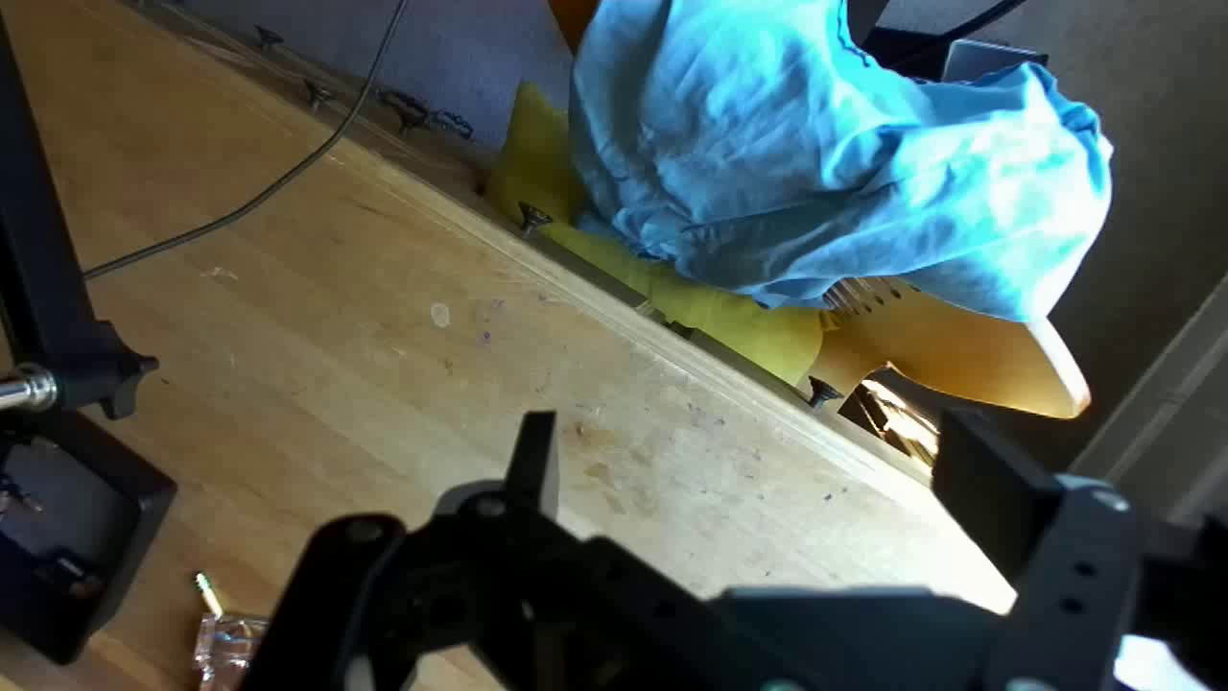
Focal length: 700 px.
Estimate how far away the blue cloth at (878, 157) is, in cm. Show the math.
Real size ≈ 33.8 cm
Endpoints: (571, 139), (1110, 172)
Size in pixels = sqrt((1110 - 571)^2 + (172 - 139)^2) = 540 px
Depth = focal length * real size / size in pixels = 700 * 33.8 / 540 = 43.8 cm
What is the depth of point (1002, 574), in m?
0.13
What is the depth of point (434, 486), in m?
0.52
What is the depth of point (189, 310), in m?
0.54
